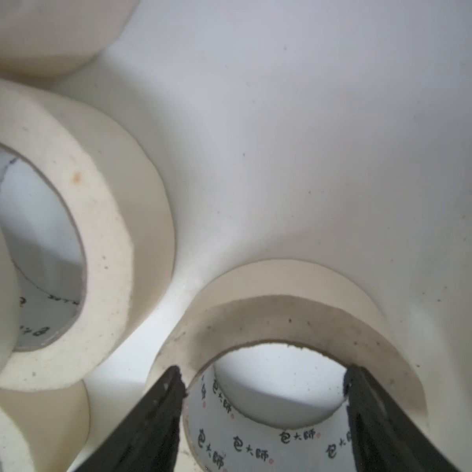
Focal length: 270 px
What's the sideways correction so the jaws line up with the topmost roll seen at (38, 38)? left: 0.083 metres
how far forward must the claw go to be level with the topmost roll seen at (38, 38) about 0.052 metres
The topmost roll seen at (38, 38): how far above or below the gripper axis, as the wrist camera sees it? up: 0.104 metres
